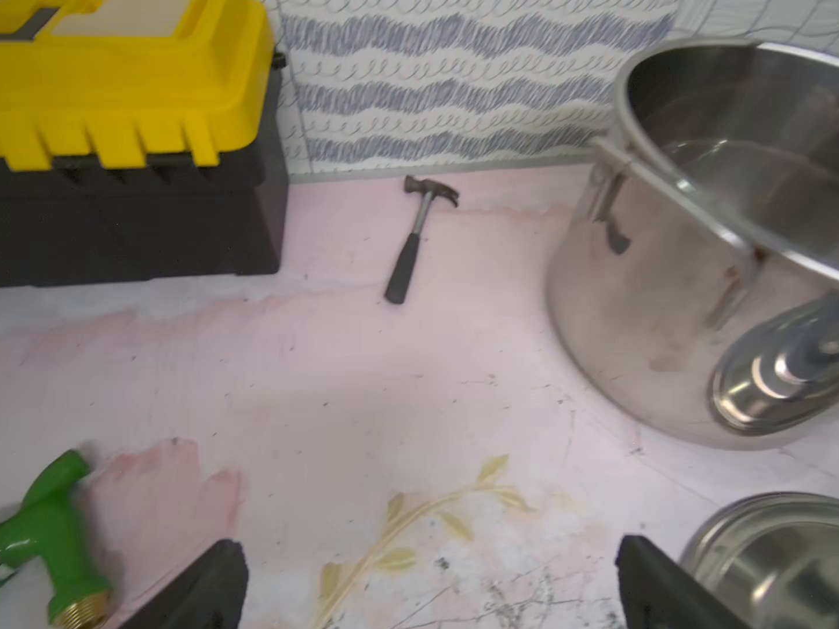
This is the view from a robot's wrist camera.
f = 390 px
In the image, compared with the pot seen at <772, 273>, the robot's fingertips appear lower.
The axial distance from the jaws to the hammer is 397 mm.
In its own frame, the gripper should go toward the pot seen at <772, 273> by 154 mm right and 33 mm up.
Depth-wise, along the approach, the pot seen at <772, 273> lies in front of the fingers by 106 mm.
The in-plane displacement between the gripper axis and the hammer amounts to 2 mm left and 33 mm up.
